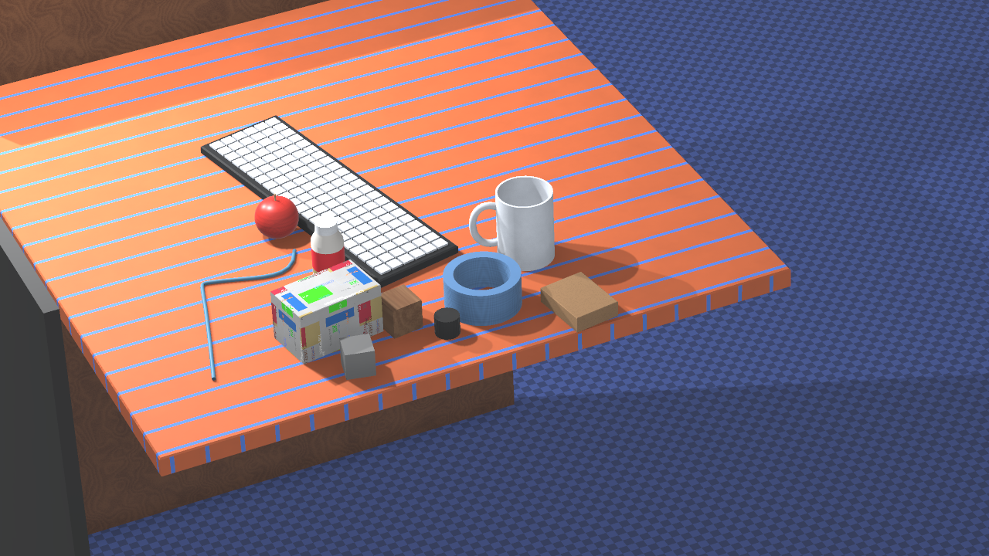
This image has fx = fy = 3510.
Question: What is the distance between the mug at (521, 222) and the keyboard at (331, 192), measured point to point? Answer in a sentence.
Answer: Taking depth into account, the mug at (521, 222) and the keyboard at (331, 192) are 0.32 m apart.

Question: How wide is the mug where the fingers would close on it? Answer in a sentence.
Answer: The mug has a width of 0.11 m.

